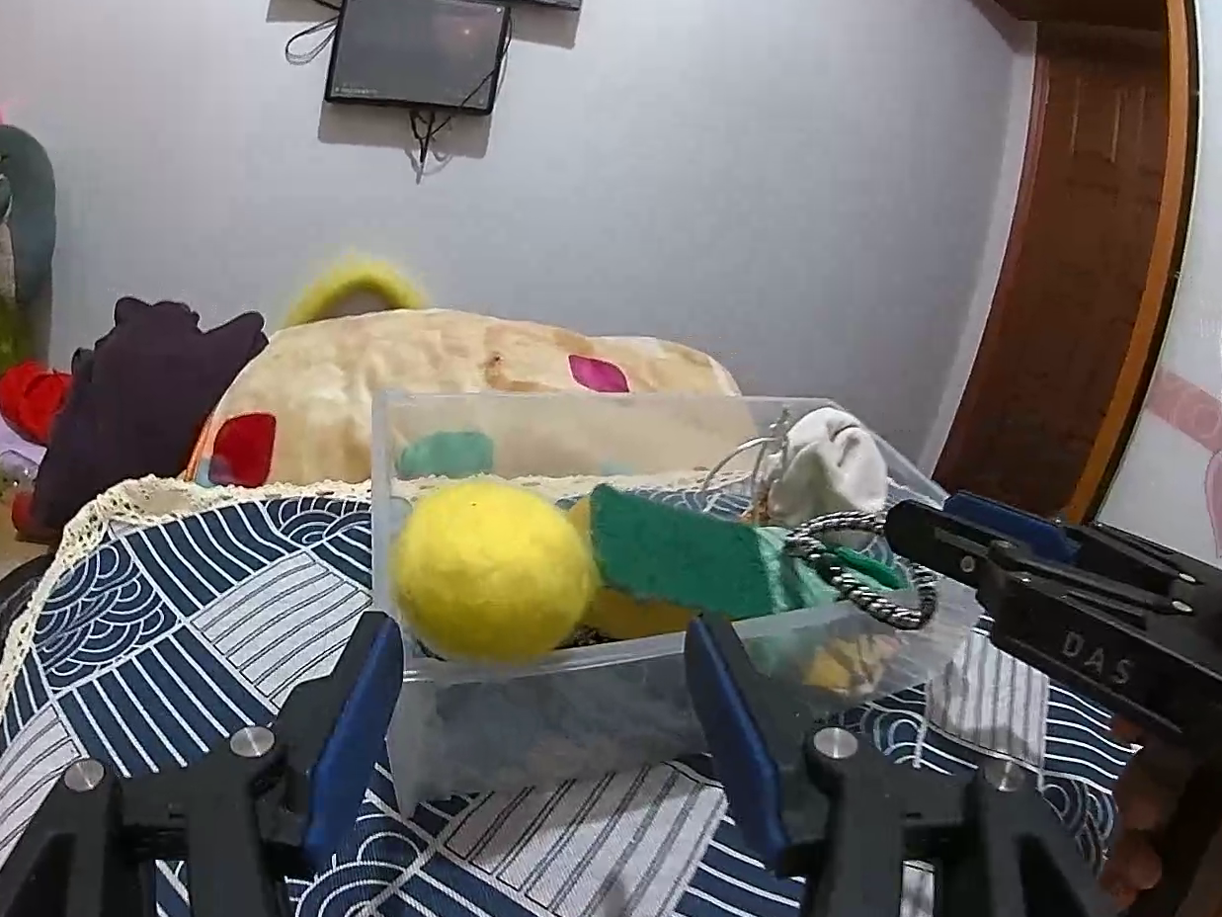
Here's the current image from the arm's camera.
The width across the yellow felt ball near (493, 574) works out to 1.8 inches.
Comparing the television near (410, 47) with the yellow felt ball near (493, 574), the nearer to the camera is the yellow felt ball.
